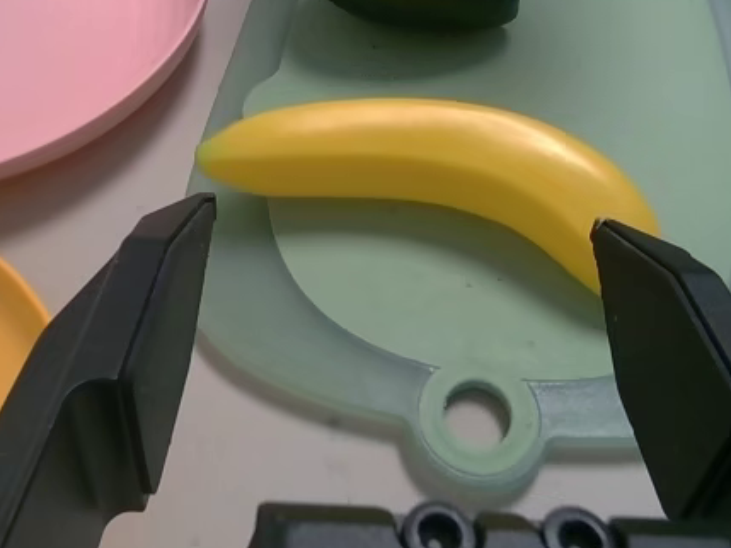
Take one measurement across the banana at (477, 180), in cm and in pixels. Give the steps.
True span ~ 12.4 cm
Edges: (254, 115), (658, 233)
Span in the image = sqrt((658 - 254)**2 + (233 - 115)**2) = 421 px
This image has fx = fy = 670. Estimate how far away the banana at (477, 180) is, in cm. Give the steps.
Depth = focal length * true span / span in the image = 670 * 12.4 / 421 = 19.7 cm
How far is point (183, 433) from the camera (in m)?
0.189
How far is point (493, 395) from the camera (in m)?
0.186
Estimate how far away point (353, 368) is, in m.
0.192
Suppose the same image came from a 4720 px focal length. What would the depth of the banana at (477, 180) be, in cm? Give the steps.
Depth = focal length * true span / span in the image = 4720 * 12.4 / 421 = 139.0 cm
